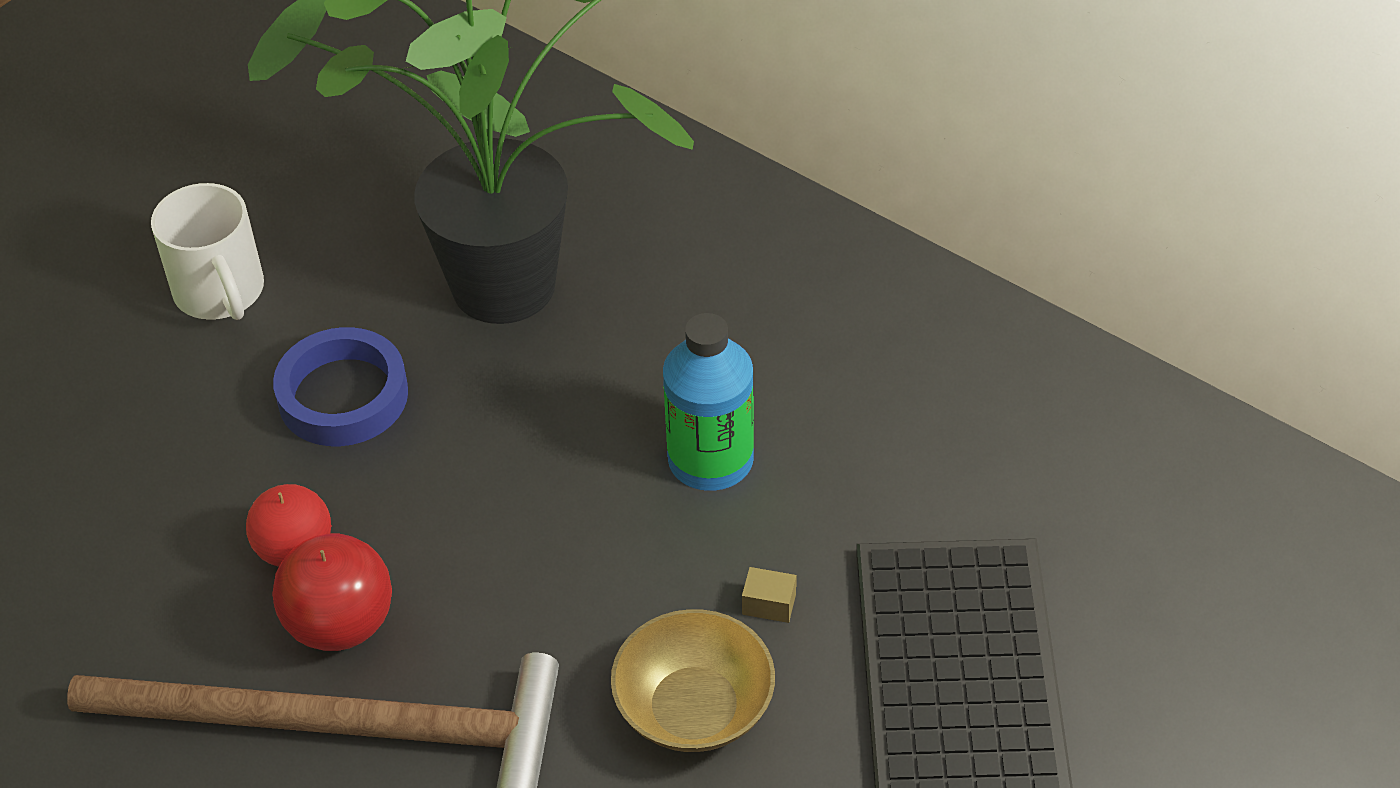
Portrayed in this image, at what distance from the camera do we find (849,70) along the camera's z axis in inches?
78.98

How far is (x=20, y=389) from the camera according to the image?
1.73 m

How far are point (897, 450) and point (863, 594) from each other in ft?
0.48

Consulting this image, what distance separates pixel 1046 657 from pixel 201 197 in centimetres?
76.0

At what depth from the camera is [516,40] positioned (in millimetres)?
1984

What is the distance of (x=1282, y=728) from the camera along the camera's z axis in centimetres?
150.4

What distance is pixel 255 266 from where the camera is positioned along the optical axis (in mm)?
1770

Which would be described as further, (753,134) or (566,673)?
(753,134)

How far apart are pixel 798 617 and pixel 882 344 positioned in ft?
0.88

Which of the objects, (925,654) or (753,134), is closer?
(925,654)

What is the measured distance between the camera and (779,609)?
1560 millimetres

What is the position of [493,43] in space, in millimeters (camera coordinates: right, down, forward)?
(-146, -248, 1563)

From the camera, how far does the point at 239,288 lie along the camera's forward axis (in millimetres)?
1760

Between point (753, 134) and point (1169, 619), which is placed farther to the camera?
point (753, 134)

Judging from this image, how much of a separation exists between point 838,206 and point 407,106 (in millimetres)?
393

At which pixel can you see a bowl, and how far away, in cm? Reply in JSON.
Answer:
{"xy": [693, 680], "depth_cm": 153.6}

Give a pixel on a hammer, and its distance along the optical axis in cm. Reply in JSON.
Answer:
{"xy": [347, 713], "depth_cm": 150.1}

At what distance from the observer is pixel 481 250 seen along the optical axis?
5.493 ft

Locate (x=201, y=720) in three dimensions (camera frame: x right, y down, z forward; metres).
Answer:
(-0.341, 0.224, 1.516)
